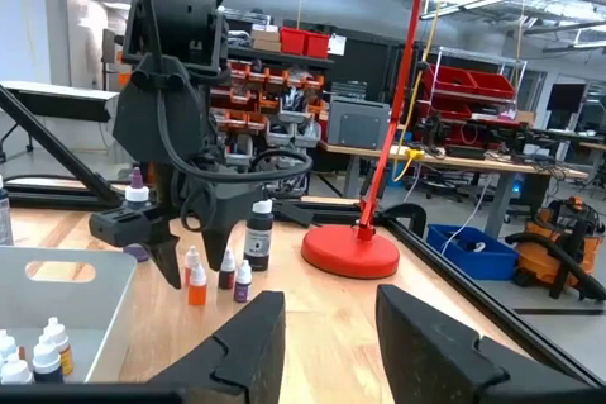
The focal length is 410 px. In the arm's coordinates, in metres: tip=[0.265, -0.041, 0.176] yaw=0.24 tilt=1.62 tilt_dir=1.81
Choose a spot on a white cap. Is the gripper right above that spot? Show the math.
White cap: pixel (15, 372)
Going straight down, the gripper lands: below the picture
Error right in the picture ≈ -0.185 m
Error up in the picture ≈ 0.139 m
Picture right, in the arm's axes = (cos(yaw), sin(yaw)) = (cos(0.24), sin(0.24)) = (0.971, 0.238)
Picture up, in the arm's axes = (-sin(yaw), cos(yaw)) = (-0.238, 0.971)
Move = error right × picture right + error up × picture up = -0.185 × (0.971, 0.238) + 0.139 × (-0.238, 0.971) = (-0.213, 0.091) m
Goal = tip + move = (0.265, -0.041) + (-0.213, 0.091) = (0.052, 0.050) m
Distance to move = √((-0.213)² + 0.091²) = 0.232 m
Lined up (within 0.02 m)? 0.232 ≥ 0.02, so no
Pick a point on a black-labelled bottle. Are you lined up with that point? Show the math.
Black-labelled bottle: pixel (262, 222)
Going straight down, the gripper lands: below the picture
Error right in the picture ≈ -0.036 m
Error up in the picture ≈ 0.405 m
Picture right, in the arm's axes = (cos(yaw), sin(yaw)) = (cos(0.24), sin(0.24)) = (0.971, 0.238)
Picture up, in the arm's axes = (-sin(yaw), cos(yaw)) = (-0.238, 0.971)
Move = error right × picture right + error up × picture up = -0.036 × (0.971, 0.238) + 0.405 × (-0.238, 0.971) = (-0.131, 0.385) m
Goal = tip + move = (0.265, -0.041) + (-0.131, 0.385) = (0.134, 0.344) m
Distance to move = √((-0.131)² + 0.385²) = 0.407 m
Lined up (within 0.02 m)? 0.407 ≥ 0.02, so no
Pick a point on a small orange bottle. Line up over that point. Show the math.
Small orange bottle: pixel (197, 284)
Going straight down, the gripper lands: below the picture
Error right in the picture ≈ -0.094 m
Error up in the picture ≈ 0.305 m
Picture right, in the arm's axes = (cos(yaw), sin(yaw)) = (cos(0.24), sin(0.24)) = (0.971, 0.238)
Picture up, in the arm's axes = (-sin(yaw), cos(yaw)) = (-0.238, 0.971)
Move = error right × picture right + error up × picture up = -0.094 × (0.971, 0.238) + 0.305 × (-0.238, 0.971) = (-0.164, 0.274) m
Goal = tip + move = (0.265, -0.041) + (-0.164, 0.274) = (0.101, 0.233) m
Distance to move = √((-0.164)² + 0.274²) = 0.319 m
Already lined up (within 0.02 m)? 0.319 ≥ 0.02, so no
